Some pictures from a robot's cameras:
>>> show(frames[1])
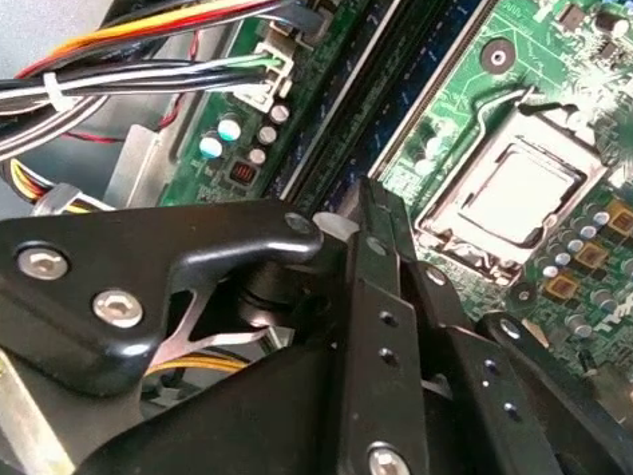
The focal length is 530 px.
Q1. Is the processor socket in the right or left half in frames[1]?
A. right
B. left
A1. A

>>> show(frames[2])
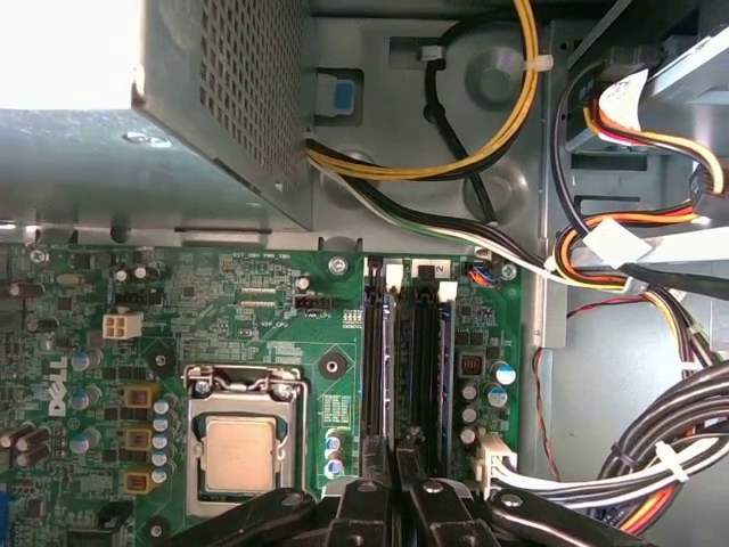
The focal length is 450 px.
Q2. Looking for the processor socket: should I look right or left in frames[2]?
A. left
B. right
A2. A

